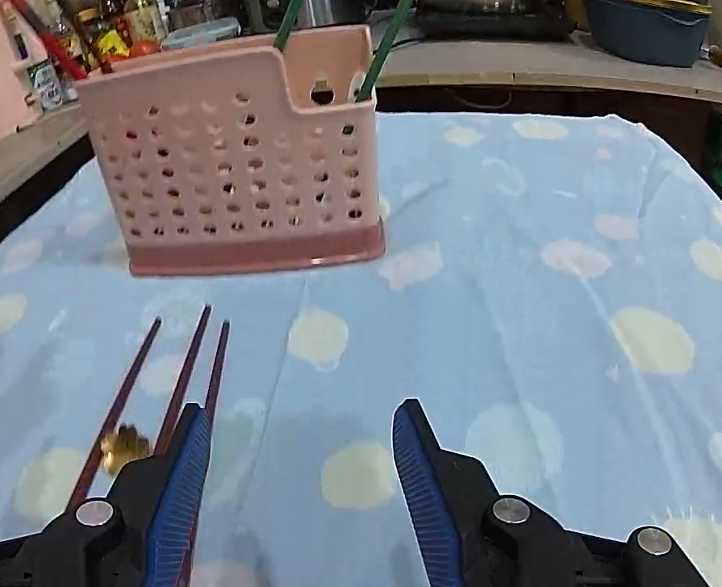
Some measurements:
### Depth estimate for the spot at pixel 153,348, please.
27.9 cm

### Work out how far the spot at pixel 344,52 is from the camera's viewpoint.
30.3 cm

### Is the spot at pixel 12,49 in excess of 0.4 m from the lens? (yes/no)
Yes

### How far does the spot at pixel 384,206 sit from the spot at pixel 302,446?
21.5 cm

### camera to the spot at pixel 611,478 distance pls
19.2 cm

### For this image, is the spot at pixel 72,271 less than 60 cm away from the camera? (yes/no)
Yes

